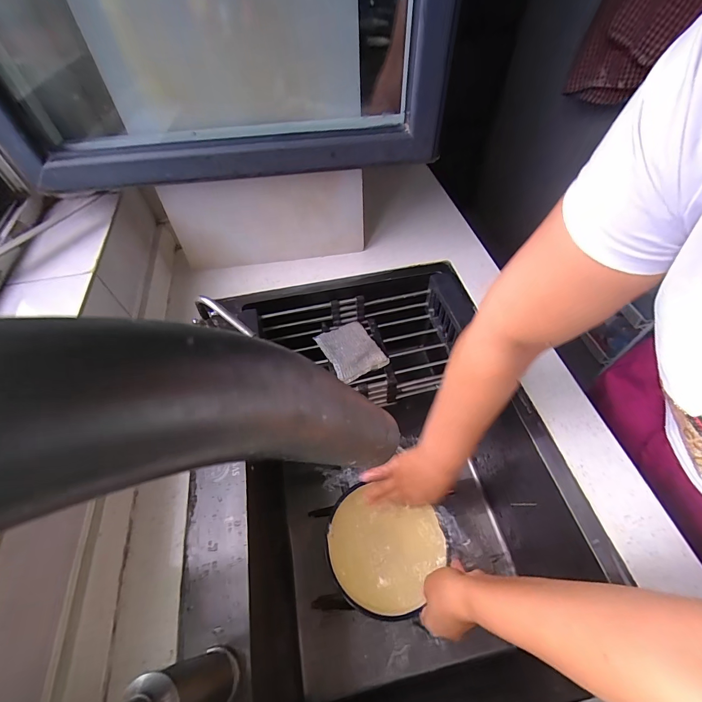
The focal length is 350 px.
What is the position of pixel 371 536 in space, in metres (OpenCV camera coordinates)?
(0.030, 0.275, 0.518)

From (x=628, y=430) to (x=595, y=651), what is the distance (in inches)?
14.11

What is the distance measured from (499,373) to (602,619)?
0.21 metres

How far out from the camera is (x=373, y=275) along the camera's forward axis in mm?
646

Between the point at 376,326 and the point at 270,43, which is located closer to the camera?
the point at 376,326

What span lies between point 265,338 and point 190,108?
0.42 metres

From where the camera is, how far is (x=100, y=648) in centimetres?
32.2

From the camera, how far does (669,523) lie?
382 mm

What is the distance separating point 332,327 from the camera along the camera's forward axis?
67.5 centimetres

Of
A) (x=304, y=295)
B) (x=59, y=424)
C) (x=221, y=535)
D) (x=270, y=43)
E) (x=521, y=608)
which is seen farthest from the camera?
(x=270, y=43)

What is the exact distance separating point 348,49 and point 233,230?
0.66 metres

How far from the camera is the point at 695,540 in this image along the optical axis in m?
0.43

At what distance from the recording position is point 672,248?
0.22 metres

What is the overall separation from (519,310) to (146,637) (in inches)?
18.55

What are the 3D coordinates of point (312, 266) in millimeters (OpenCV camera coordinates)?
(-74, -161, 665)

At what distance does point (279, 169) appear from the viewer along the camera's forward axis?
19.27 inches

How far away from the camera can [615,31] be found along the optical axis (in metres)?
0.90

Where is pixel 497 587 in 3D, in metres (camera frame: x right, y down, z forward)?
(0.150, 0.242, 0.358)

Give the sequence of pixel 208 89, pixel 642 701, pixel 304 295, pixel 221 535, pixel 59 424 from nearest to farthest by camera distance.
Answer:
pixel 642 701 < pixel 221 535 < pixel 59 424 < pixel 304 295 < pixel 208 89

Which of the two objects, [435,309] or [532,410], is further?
[435,309]

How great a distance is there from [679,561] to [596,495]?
0.283ft

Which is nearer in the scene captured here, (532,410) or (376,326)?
(532,410)

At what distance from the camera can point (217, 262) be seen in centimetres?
65.7
